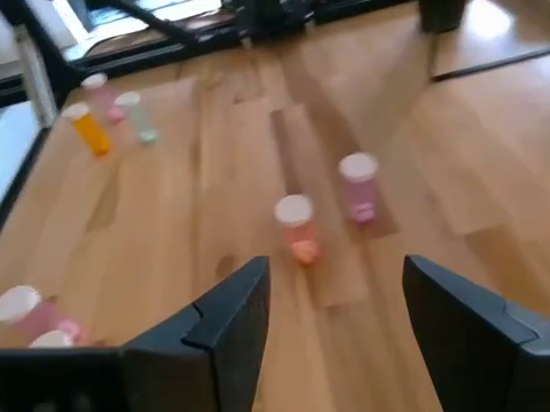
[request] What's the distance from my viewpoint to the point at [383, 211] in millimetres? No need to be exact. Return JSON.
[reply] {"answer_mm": 329}
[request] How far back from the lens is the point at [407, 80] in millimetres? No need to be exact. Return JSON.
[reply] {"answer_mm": 459}
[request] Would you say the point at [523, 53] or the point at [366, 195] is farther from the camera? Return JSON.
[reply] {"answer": "point at [523, 53]"}
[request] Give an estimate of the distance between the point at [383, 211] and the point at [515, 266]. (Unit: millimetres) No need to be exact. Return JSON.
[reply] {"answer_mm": 113}
